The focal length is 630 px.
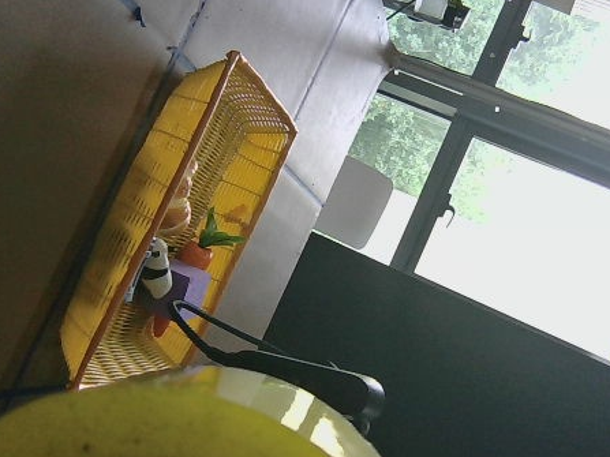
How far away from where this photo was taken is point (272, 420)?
0.117 m

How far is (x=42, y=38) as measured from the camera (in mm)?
528

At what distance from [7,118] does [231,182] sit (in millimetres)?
424

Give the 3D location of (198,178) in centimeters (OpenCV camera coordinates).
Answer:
(-13.9, -6.6, 84.4)

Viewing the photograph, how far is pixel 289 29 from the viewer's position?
94.6cm

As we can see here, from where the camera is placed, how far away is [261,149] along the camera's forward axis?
936 millimetres

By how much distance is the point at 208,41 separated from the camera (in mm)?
753

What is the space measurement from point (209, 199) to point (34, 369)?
32.2 cm

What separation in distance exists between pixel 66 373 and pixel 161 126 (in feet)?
1.036

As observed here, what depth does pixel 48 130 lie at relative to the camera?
576 millimetres

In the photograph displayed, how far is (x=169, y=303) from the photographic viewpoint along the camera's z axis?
79.2 centimetres

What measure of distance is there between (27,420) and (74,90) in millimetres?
512

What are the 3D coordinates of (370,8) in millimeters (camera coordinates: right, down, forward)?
(128, -430, 1240)

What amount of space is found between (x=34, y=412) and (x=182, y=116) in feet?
1.957

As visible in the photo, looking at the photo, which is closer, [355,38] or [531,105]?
[355,38]

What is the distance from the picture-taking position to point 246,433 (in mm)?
116

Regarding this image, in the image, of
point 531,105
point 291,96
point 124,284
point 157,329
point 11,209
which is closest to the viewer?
point 11,209

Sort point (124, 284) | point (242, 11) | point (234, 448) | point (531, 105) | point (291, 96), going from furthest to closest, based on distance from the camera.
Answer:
point (531, 105), point (291, 96), point (242, 11), point (124, 284), point (234, 448)

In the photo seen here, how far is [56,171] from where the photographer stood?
0.609 meters

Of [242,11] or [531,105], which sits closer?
[242,11]

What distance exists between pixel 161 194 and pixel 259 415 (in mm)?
579

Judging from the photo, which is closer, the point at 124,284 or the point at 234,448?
the point at 234,448

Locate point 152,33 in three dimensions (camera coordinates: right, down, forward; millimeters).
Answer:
(-154, -197, 654)
